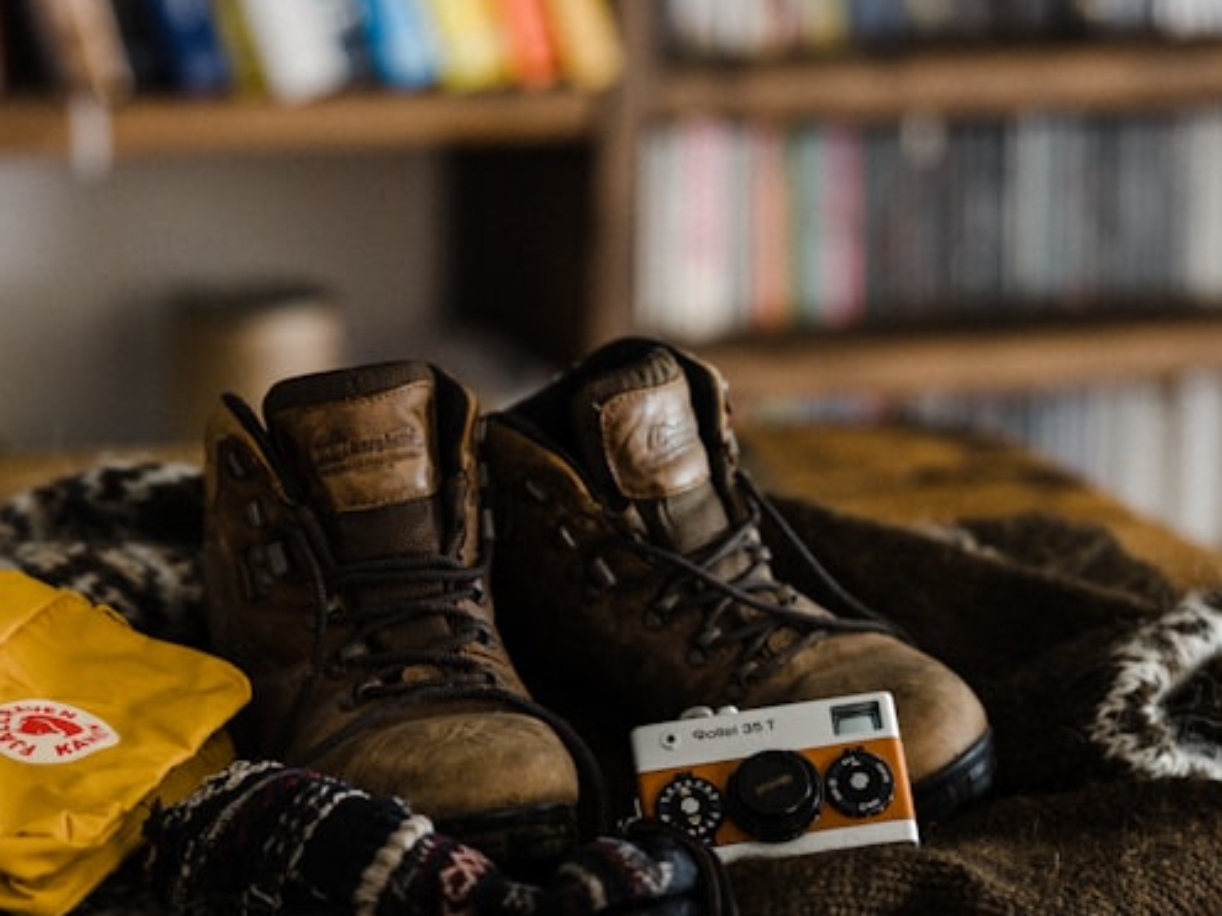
- the pair of hiking boots located at <536, 569> depth from viewpoint: 155cm.
- the compact film camera located at <781, 776> observed depth: 142cm.
- the surface at <55, 709> z distance from camera: 145cm.
- camera range to the brown leather boot located at <687, 571>: 152cm.
- the surface at <383, 519> distance from viewpoint: 149cm.
- the surface at <1, 853> depth (from camera): 137cm.
- camera-to-surface at <699, 603> distance: 152cm.
